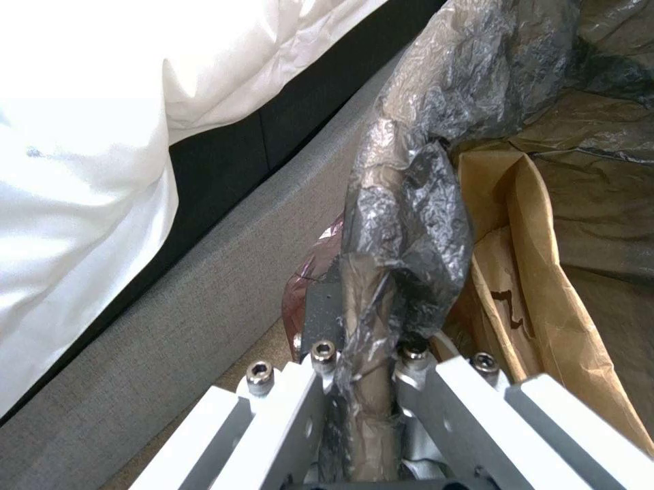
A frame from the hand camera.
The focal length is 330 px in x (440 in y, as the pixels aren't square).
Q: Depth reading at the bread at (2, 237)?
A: I can't find the bread in this picture.
Q: If you measured from the camera, would pixel (84, 371) or the brown paper bag at (546, 272) be closer?
A: the brown paper bag at (546, 272)
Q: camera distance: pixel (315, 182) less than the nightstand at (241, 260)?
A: This image doesn't seem to have a nightstand in it.
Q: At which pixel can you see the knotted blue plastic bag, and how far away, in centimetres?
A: I can't tell, because I don't see any knotted blue plastic bag.
